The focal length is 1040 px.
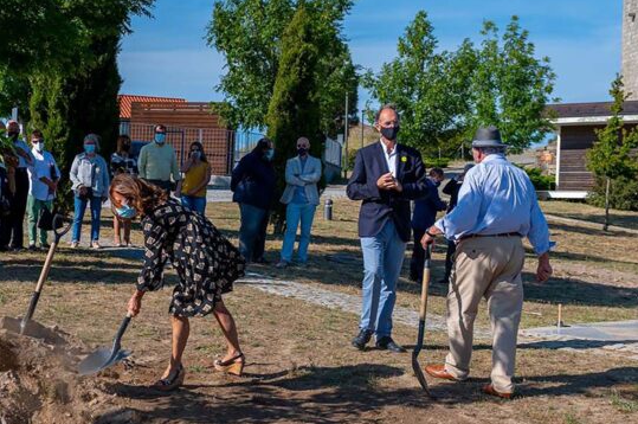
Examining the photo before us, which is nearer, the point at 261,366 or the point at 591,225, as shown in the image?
the point at 261,366

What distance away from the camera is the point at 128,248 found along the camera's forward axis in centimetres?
1519

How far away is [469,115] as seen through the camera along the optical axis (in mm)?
30997

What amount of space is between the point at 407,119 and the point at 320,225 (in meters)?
8.86

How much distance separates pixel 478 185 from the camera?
7.03m

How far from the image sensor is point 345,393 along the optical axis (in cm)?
704

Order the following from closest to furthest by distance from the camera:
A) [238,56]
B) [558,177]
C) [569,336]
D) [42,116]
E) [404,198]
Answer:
[404,198]
[569,336]
[42,116]
[238,56]
[558,177]

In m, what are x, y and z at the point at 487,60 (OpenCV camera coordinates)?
(4.84, -4.36, 31.08)

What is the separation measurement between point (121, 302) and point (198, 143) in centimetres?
481

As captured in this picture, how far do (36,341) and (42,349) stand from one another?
6.5 inches

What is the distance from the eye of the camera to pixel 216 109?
30.9m

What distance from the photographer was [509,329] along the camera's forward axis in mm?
7165

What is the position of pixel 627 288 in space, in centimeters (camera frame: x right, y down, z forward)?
(480, 120, 1670)

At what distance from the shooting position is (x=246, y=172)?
13821 mm

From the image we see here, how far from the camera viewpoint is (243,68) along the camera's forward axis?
97.3ft

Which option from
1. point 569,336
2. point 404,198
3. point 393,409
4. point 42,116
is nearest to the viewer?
point 393,409

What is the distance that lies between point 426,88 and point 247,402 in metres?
24.7

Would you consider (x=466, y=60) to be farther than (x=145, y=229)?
Yes

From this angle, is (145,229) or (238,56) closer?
(145,229)

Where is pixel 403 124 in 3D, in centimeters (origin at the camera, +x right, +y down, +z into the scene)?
(239, -249, 3046)

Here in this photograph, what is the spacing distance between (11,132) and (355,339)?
138 inches

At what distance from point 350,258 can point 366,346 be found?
821cm

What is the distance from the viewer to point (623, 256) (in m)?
23.9
